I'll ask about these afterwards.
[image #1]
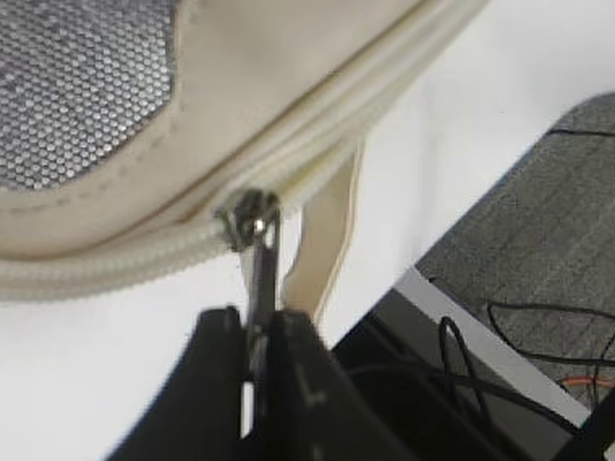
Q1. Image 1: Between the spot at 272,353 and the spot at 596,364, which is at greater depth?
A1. I think the spot at 596,364.

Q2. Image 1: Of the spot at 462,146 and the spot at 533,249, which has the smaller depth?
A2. It's the spot at 462,146.

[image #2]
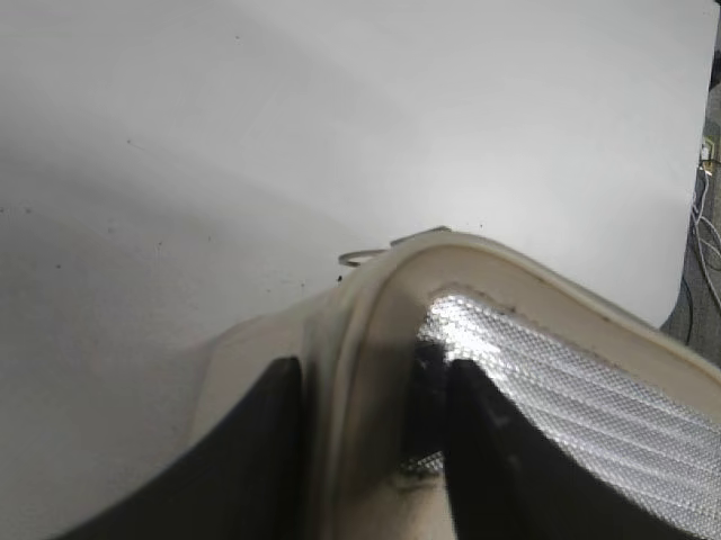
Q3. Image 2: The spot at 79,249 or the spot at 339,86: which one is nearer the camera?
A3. Pretty sure it's the spot at 79,249.

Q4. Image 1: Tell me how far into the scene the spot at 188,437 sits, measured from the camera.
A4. Its depth is about 84 mm.

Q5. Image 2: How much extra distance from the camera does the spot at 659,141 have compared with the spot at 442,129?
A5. Something like 75 mm.

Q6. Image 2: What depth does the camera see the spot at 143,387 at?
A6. Its depth is about 223 mm.

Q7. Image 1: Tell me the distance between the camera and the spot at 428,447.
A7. The camera is 692 mm from the spot at 428,447.

